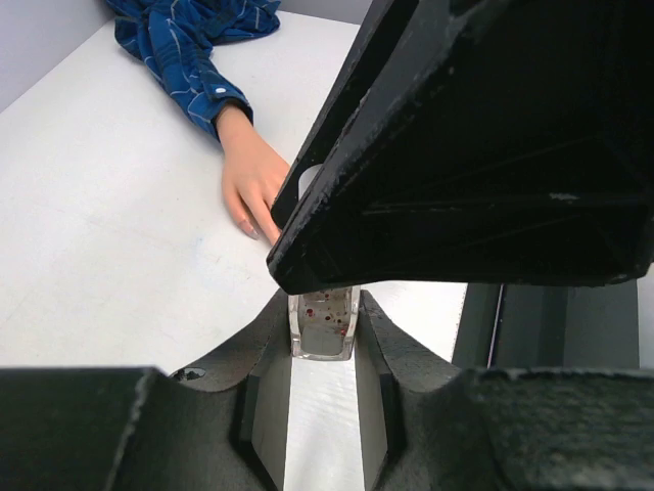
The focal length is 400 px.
Question: distance camera the point at (406, 260)
A. 0.10 metres
B. 0.05 metres
Answer: A. 0.10 metres

Question: Tell me how far into the scene the point at (601, 69) sits, measured from the camera.
A. 0.06 metres
B. 0.10 metres
Answer: A. 0.06 metres

Question: Is distance camera to the point at (460, 87) smaller than 0.084 metres?
A. No
B. Yes
Answer: B. Yes

Question: which is deeper the point at (563, 175) or the point at (175, 139)
A. the point at (175, 139)
B. the point at (563, 175)
Answer: A. the point at (175, 139)

Question: Estimate depth: the point at (176, 122).
A. 0.57 metres
B. 0.32 metres
C. 0.19 metres
D. 0.11 metres
Answer: A. 0.57 metres

Question: What is the direct line distance between the point at (176, 122) and the point at (460, 87)?
A. 0.34 metres
B. 1.00 metres
C. 0.58 metres
Answer: C. 0.58 metres

Question: Estimate how far from the lens the point at (409, 284) is.
A. 0.43 metres
B. 0.78 metres
C. 0.24 metres
Answer: A. 0.43 metres

Question: how far is the point at (175, 139) from the point at (563, 175) in real life
A. 0.80 metres
B. 0.39 metres
C. 0.56 metres
D. 0.27 metres
Answer: C. 0.56 metres

